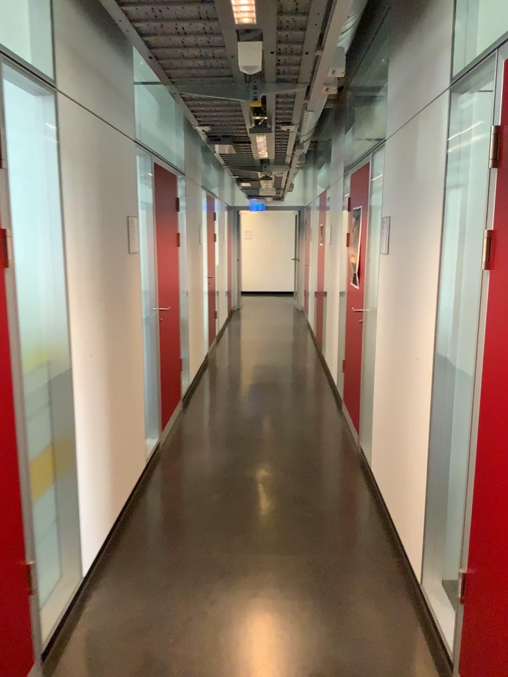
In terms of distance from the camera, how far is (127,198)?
125 inches

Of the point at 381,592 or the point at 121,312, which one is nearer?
the point at 381,592

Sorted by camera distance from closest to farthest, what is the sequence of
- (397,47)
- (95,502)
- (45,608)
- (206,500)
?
(45,608) < (95,502) < (397,47) < (206,500)

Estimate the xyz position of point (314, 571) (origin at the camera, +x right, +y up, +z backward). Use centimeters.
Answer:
(30, -116, -272)

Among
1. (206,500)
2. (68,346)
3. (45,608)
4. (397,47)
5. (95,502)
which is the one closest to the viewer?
(45,608)

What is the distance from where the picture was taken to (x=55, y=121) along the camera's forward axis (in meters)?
2.18

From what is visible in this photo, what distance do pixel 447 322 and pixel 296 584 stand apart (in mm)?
1382

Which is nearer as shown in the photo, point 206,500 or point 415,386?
point 415,386

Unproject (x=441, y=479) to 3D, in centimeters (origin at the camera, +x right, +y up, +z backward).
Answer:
(80, -63, -239)

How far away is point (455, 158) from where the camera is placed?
7.46 feet

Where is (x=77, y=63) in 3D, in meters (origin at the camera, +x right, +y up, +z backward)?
(-0.75, 1.14, -2.40)

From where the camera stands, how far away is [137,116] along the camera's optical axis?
3.38 meters

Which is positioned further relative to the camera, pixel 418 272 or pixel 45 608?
pixel 418 272

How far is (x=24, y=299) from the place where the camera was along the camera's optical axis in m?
1.86

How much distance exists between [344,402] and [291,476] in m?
1.33

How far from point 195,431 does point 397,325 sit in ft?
7.53

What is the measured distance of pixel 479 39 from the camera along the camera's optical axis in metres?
2.13

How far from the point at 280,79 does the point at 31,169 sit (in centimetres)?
117

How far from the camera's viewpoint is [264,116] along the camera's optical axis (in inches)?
125

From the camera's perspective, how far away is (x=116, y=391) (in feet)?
10.3

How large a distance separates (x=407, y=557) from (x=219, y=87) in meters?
2.38

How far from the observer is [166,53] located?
227 centimetres

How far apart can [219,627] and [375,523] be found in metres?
1.18
